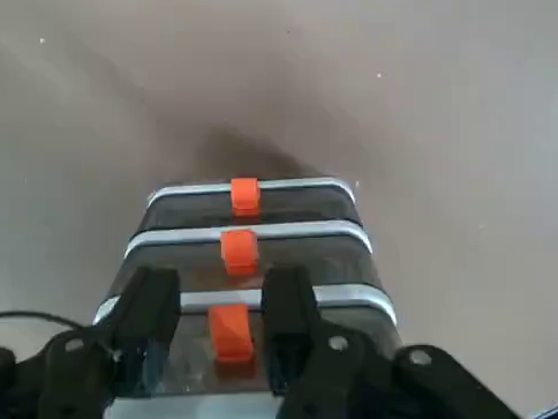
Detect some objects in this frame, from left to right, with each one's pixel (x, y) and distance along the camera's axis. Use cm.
1. clear plastic container: [189, 368]; 15.8 cm
2. clear plastic container: [332, 252]; 21.6 cm

